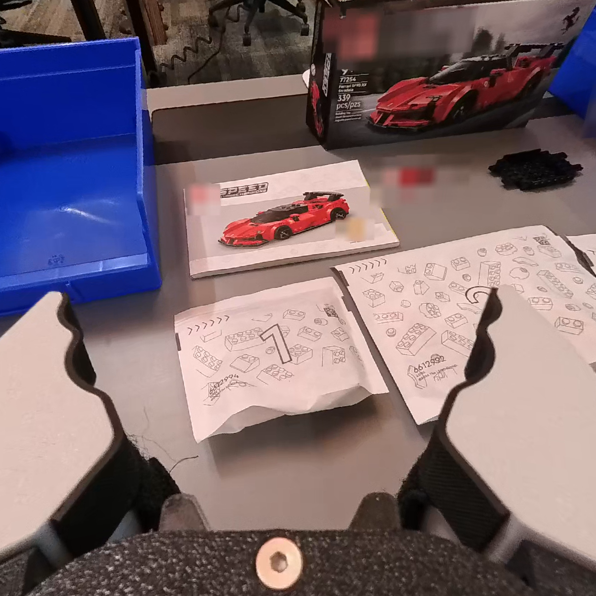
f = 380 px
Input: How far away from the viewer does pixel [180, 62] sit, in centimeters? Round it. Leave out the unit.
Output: 219
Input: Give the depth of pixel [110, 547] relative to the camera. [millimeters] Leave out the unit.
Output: 51
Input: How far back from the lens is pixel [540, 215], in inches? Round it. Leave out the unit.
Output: 16
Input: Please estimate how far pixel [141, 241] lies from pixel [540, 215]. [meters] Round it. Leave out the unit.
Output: 0.40
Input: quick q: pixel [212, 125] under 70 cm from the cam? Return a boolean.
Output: true
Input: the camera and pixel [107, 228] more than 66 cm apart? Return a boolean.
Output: false
